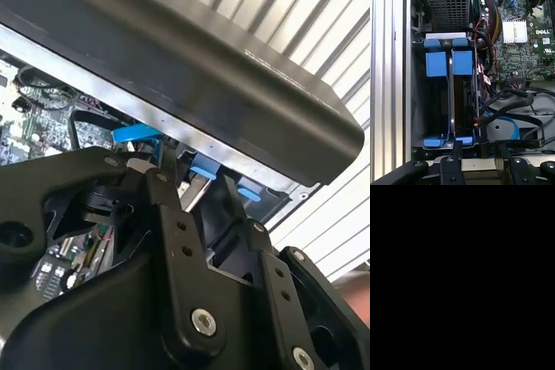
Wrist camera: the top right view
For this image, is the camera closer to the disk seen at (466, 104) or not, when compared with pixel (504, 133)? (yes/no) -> yes
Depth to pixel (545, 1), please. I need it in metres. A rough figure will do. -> 0.35 metres
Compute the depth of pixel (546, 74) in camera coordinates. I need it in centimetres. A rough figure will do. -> 34 centimetres
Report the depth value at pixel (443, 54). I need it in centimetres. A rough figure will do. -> 20 centimetres
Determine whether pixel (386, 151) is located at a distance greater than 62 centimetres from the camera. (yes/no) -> no
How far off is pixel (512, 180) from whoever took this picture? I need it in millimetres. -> 88 millimetres
